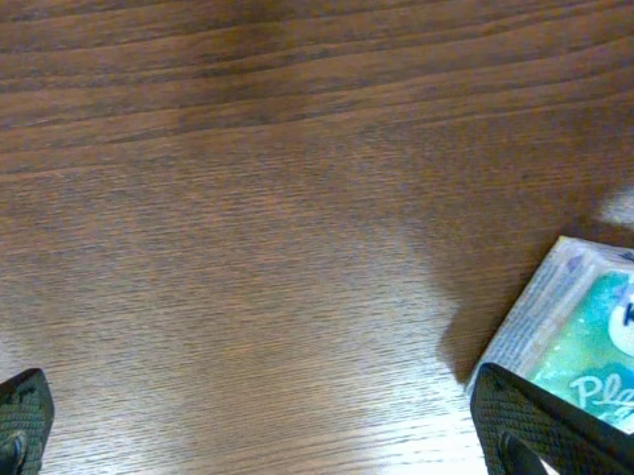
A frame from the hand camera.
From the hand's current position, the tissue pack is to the right.
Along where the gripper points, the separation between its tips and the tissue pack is 3 centimetres.
